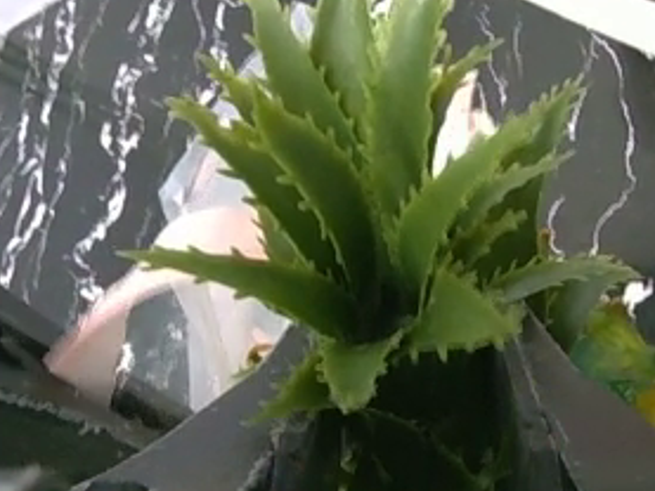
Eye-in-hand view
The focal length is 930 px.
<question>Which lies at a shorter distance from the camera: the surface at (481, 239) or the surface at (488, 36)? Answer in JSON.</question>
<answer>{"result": "surface at (481, 239)"}</answer>
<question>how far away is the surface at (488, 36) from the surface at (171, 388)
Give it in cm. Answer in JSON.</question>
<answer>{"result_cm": 36.9}</answer>
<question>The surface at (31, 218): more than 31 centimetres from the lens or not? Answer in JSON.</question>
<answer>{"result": true}</answer>
